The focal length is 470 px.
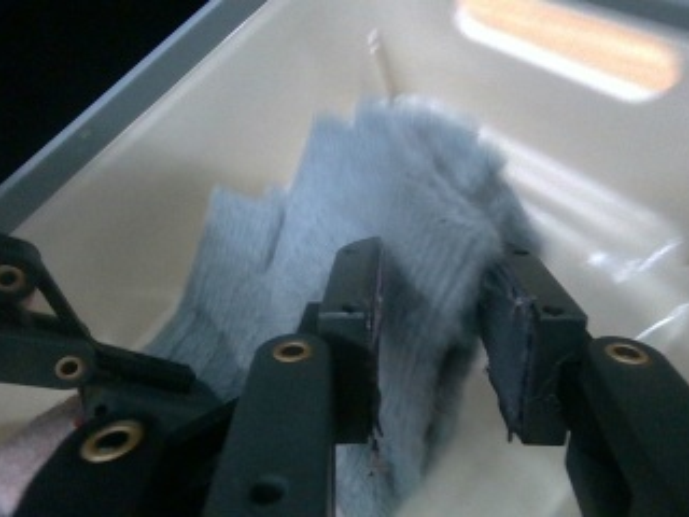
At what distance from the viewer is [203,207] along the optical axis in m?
0.210

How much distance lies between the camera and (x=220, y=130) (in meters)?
0.195

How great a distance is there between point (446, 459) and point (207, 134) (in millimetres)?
154

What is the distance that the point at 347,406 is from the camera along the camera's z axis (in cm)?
7.7

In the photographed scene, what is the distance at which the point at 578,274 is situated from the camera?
174 mm

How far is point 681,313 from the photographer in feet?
0.519

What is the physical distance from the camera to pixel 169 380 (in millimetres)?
111

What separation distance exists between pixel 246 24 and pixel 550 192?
13.8 centimetres

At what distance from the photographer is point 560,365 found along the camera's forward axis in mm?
72

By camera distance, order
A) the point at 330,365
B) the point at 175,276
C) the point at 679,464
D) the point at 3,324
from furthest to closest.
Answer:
the point at 175,276 > the point at 3,324 > the point at 330,365 > the point at 679,464

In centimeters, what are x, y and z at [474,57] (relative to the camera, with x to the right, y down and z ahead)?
(5.2, -8.1, 18.3)

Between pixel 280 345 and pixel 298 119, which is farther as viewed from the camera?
pixel 298 119

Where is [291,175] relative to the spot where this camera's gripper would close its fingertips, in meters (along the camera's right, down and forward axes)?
(-0.044, -0.047, 0.121)

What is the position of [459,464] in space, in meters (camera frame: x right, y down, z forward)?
(0.041, 0.072, 0.161)

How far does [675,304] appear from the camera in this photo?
160 mm

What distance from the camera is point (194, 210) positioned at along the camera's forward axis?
0.678 ft

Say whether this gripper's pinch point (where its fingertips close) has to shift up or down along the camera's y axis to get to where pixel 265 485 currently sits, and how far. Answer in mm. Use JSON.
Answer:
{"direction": "down", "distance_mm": 17}

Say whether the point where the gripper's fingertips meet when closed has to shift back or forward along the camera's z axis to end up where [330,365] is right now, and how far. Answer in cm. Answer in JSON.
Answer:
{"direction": "back", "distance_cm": 4.3}

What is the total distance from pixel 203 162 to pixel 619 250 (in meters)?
0.170

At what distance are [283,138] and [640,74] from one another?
145 millimetres

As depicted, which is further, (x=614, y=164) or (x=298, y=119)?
(x=298, y=119)

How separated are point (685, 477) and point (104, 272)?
19.8 centimetres

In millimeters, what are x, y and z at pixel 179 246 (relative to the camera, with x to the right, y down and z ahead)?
(-71, -5, 211)

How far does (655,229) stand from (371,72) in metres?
0.142

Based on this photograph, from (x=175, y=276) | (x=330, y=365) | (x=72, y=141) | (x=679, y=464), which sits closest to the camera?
(x=679, y=464)

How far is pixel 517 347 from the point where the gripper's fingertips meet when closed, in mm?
37

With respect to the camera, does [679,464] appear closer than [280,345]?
Yes
